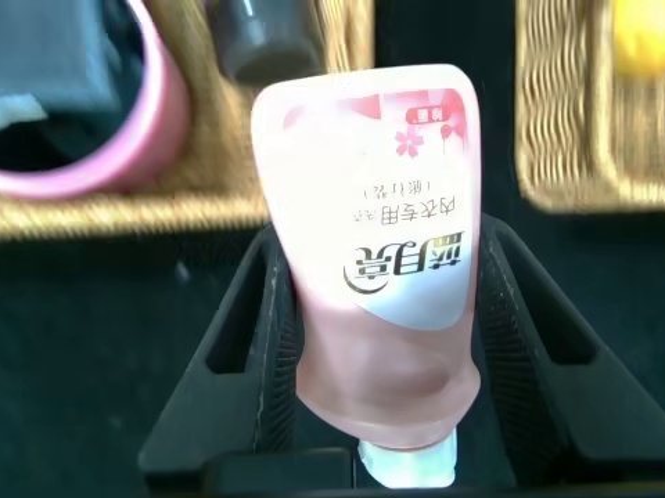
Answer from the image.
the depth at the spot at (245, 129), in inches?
It's 9 inches away.
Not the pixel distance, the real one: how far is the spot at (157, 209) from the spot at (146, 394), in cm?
Somewhere around 11 centimetres.
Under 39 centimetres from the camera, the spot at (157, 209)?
yes
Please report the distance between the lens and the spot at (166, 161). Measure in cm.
Its depth is about 21 centimetres.
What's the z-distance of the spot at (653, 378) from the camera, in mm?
Depth: 284 millimetres.
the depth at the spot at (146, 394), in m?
Estimated at 0.23 metres.
